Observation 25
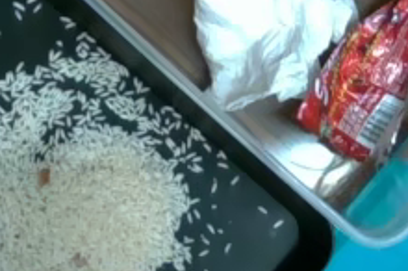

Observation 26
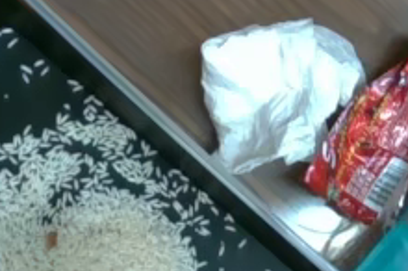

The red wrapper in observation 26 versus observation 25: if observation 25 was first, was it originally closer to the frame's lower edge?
no
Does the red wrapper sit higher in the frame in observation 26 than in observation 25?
no
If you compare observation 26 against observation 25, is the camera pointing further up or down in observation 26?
up
